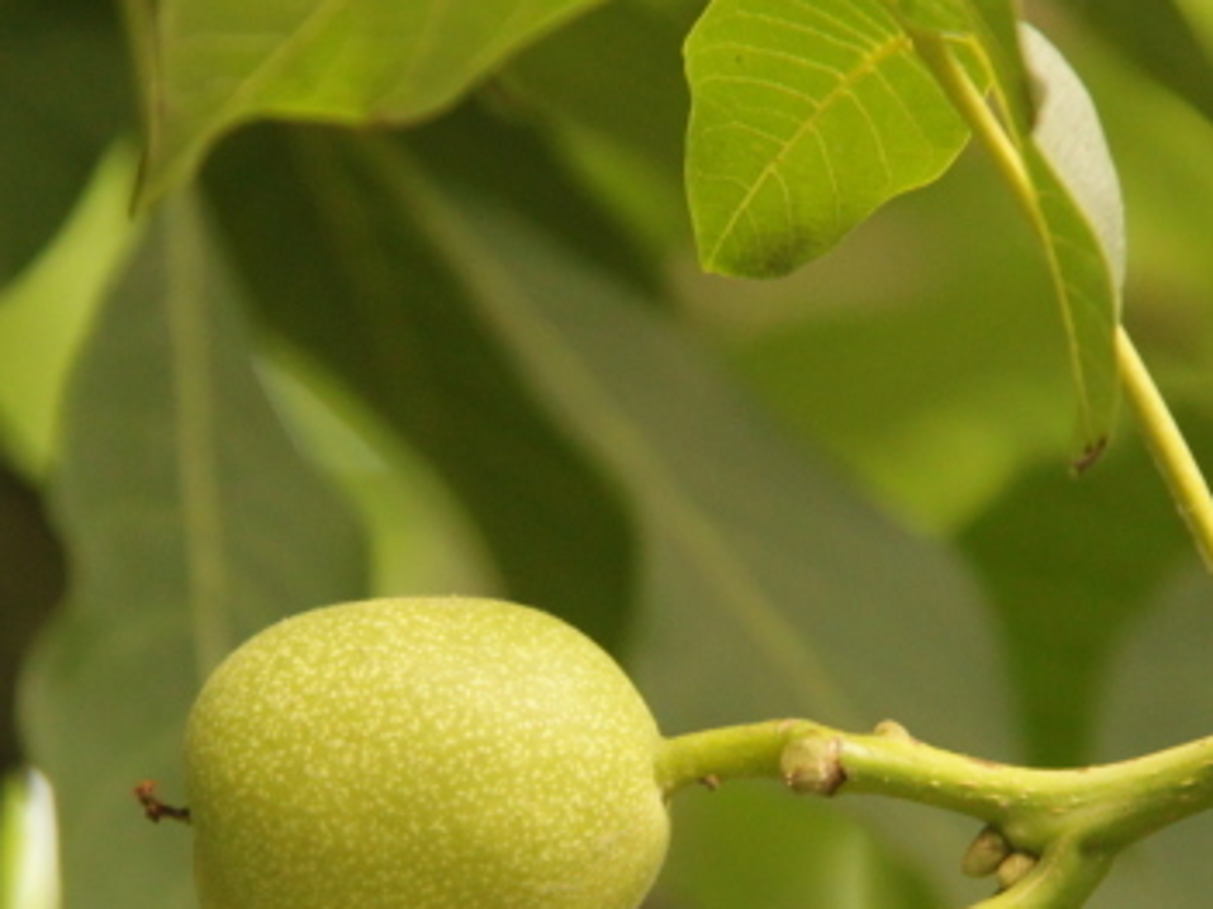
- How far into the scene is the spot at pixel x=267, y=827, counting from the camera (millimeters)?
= 365
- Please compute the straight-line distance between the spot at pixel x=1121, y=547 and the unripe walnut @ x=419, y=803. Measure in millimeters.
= 240
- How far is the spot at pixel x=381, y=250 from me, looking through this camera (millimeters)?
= 555
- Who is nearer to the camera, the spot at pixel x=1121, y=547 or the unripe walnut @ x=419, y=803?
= unripe walnut @ x=419, y=803
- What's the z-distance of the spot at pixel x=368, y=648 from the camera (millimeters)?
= 368
